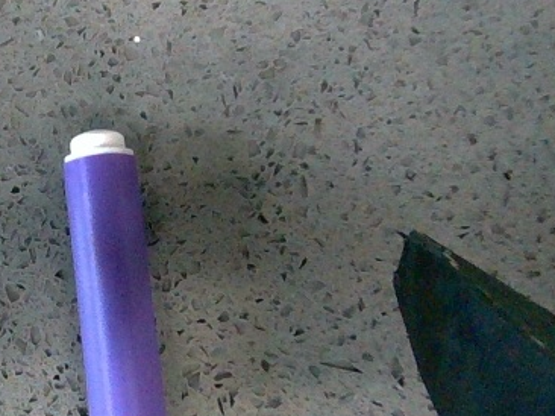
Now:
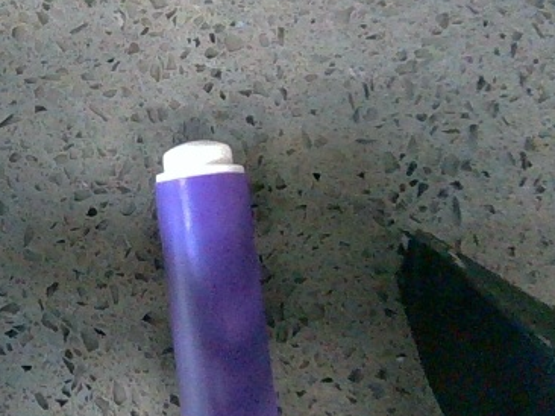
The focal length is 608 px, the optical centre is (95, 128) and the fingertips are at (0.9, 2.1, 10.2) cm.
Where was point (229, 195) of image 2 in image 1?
[122, 172]
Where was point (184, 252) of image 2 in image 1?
[84, 218]
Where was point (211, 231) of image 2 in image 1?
[107, 201]
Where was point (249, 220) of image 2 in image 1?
[139, 194]
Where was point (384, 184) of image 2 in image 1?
[248, 165]
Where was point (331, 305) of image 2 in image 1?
[205, 262]
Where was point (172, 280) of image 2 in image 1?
[75, 240]
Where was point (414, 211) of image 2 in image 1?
[271, 187]
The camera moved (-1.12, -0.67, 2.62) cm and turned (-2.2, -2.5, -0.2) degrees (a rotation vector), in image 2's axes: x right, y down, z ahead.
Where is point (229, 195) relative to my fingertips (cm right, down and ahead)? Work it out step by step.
Match in image 1: (122, 172)
Lens distortion: small
Corrected for the turn = (122, 172) rotated by (2.2, 2.5, 0.2) degrees = (148, 149)
Shift in x = 148 − 229 = -81 px
Pixels from centre = 148 − 95 = 53 px
Depth = (focal length × move right − pixels from centre × move ahead) ÷ shift = (608 × (-1.12) − 53 × 2.62) ÷ (-81) = (-680.96 − 138.86) ÷ (-81) = -819.82 ÷ (-81) = 10.1 cm
Right of the camera = (x − centre x) × depth ÷ focal length = (229 − 95) × 10.1 ÷ 608 = 2.2 cm
Down from the camera = (y − centre y) × depth ÷ focal length = (195 − 128) × 10.1 ÷ 608 = 1.1 cm
From the fingertips = (right, down, depth) − fingertips = (2.2, 1.1, 10.1) − (0.9, 2.1, 10.2) = (1.3, -1.0, -0.1) cm
If I closed now, would that point be between the fingertips? yes
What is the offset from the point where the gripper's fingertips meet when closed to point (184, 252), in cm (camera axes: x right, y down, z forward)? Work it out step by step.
Match in image 1: (84, 218)
Lens distortion: small
Corrected for the turn = (84, 218) rotated by (2.2, 2.5, 0.2) degrees = (110, 194)
Shift in x = 110 − 184 = -74 px
Pixels from centre = 110 − 95 = 15 px
Depth = (focal length × move right − pixels from centre × move ahead) ÷ shift = (608 × (-1.12) − 15 × 2.62) ÷ (-74) = (-680.96 − 39.3) ÷ (-74) = -720.26 ÷ (-74) = 9.7 cm
Right of the camera = (x − centre x) × depth ÷ focal length = (184 − 95) × 9.7 ÷ 608 = 1.4 cm
Down from the camera = (y − centre y) × depth ÷ focal length = (252 − 128) × 9.7 ÷ 608 = 2.0 cm
From the fingertips = (right, down, depth) − fingertips = (1.4, 2.0, 9.7) − (0.9, 2.1, 10.2) = (0.5, -0.1, -0.5) cm
If I closed now, would that point be between the fingertips? yes
